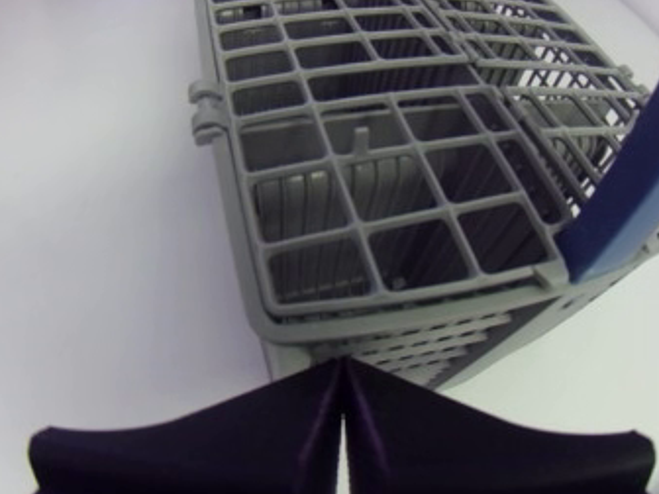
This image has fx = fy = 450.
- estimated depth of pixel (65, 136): 25 cm
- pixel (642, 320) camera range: 22 cm
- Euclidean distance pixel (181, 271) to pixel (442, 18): 16 cm
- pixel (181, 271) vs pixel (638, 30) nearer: pixel (181, 271)
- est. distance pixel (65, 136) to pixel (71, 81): 6 cm
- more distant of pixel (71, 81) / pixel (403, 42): pixel (71, 81)
